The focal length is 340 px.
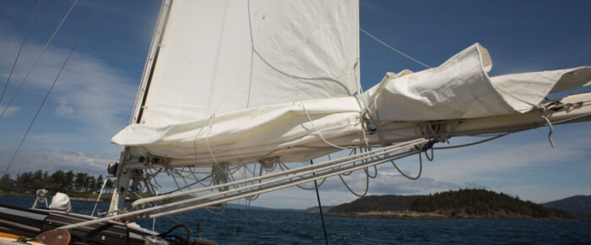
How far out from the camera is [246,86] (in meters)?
4.11

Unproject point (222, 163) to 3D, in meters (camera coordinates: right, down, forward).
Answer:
(-0.83, 0.47, 3.89)

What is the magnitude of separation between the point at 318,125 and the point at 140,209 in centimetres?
171

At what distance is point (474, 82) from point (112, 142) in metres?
3.70

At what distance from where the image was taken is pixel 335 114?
3119 millimetres

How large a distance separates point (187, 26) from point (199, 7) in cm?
31

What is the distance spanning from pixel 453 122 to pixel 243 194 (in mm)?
1687

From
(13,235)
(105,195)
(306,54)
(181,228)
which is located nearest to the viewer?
(13,235)

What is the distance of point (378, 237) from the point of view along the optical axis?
21812mm

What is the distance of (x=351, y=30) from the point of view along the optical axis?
3.84 metres

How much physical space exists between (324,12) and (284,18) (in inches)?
19.1

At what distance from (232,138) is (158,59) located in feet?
6.58

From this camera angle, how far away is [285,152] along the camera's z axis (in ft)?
11.1

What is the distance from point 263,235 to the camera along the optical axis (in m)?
17.1

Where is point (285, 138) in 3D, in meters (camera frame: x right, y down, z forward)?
(-0.09, 0.16, 3.22)

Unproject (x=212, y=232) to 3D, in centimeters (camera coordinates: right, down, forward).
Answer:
(-341, 452, 1400)

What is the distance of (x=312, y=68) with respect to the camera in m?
3.83

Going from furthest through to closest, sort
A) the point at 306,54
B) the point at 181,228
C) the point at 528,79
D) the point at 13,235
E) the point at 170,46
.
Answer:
the point at 181,228 > the point at 170,46 > the point at 306,54 > the point at 13,235 > the point at 528,79

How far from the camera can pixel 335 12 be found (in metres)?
3.88

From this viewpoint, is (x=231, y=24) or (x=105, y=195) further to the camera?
(x=105, y=195)

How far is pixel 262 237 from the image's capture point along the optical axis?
15.5 m

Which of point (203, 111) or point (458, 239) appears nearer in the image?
point (203, 111)

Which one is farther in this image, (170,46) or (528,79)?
(170,46)
